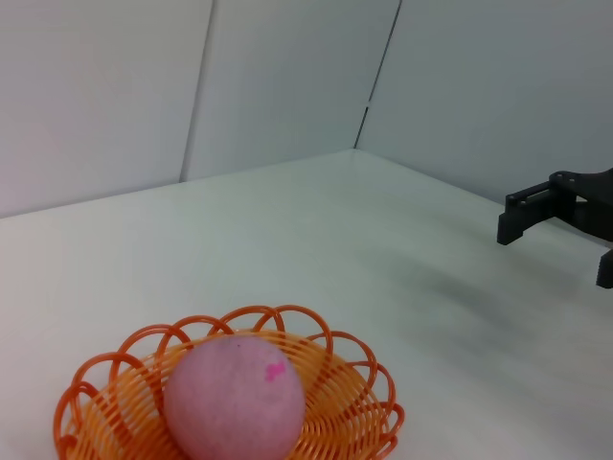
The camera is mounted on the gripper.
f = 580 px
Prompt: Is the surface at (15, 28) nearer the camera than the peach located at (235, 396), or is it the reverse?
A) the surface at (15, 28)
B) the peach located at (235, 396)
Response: B)

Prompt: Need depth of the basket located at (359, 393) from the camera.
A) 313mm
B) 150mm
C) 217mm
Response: A)

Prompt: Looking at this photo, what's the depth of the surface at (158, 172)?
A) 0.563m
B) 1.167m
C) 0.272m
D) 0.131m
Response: A)

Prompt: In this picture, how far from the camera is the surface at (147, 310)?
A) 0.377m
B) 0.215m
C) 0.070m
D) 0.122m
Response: A)

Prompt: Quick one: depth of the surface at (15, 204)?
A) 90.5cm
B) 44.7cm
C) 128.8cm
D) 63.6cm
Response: B)

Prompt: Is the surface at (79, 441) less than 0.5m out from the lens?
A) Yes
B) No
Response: A)

